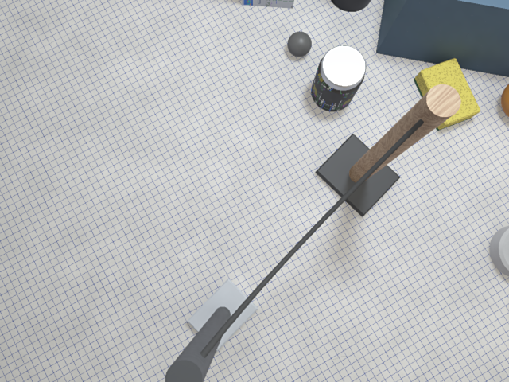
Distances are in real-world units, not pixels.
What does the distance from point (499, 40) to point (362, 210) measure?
312mm

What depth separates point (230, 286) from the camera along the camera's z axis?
0.672 m

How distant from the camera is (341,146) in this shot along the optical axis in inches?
27.88

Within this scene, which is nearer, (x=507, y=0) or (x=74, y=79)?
(x=507, y=0)

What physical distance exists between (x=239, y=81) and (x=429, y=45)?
30.2 cm

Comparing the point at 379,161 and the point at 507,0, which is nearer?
the point at 379,161

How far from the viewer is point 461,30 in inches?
25.33

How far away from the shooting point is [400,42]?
0.704 meters

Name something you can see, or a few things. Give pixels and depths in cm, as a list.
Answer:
- ball (299, 44): 71.2 cm

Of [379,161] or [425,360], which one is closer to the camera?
[379,161]

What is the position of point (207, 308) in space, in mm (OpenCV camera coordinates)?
(-69, 173, 667)

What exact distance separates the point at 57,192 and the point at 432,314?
0.608 m

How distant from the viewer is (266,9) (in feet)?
2.499

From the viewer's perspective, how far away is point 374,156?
55.9cm

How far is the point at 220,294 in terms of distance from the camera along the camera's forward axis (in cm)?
67.0

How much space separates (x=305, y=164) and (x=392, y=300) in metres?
0.247

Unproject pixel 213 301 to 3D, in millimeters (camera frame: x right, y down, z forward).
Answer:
(-61, 163, 669)

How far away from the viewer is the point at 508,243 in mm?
665
